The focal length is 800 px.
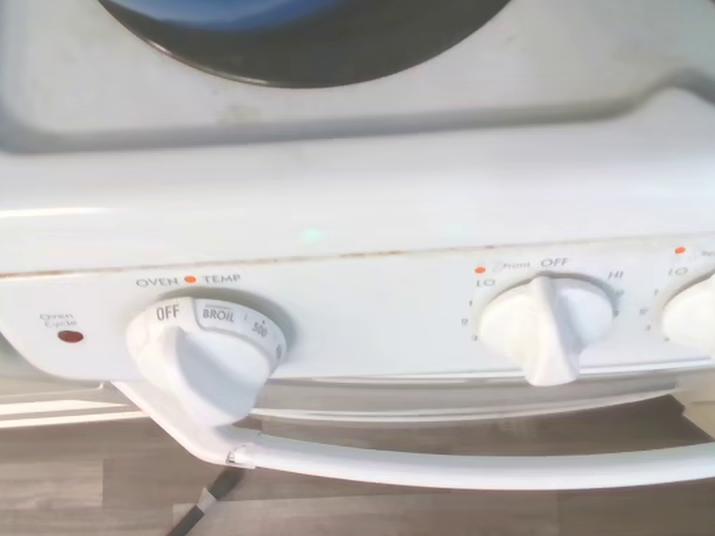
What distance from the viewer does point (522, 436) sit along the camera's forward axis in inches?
45.56

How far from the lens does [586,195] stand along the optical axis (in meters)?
0.26

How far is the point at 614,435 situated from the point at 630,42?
0.97m

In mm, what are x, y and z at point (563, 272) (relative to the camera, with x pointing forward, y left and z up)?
(293, -75, -2)

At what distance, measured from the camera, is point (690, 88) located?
0.27 metres

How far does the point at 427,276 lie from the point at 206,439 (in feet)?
0.51

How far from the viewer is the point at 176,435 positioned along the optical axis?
390 mm

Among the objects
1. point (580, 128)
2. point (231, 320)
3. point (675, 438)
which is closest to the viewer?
point (580, 128)

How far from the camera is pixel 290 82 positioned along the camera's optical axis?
274mm

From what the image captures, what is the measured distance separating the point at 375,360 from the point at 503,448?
87.0 centimetres

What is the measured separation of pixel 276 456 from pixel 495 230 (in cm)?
17.9

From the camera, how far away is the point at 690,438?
1.15 meters

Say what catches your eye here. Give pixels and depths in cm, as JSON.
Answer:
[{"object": "oven door handle", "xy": [440, 462], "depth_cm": 38.8}, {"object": "burner knob", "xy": [548, 328], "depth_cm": 28.4}, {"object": "oven temperature knob", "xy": [203, 354], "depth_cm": 29.5}]

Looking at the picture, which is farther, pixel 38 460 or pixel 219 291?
pixel 38 460

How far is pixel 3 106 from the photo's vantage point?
0.904 ft

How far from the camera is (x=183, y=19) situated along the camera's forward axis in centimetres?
25.6

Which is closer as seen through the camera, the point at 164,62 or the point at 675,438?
the point at 164,62

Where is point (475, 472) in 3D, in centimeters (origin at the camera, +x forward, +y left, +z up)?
(38.4, -5.7, -9.9)
